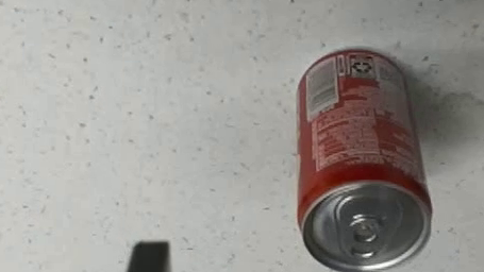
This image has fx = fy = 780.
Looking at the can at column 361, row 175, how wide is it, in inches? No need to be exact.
About 2 in
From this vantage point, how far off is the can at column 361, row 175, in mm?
About 312 mm
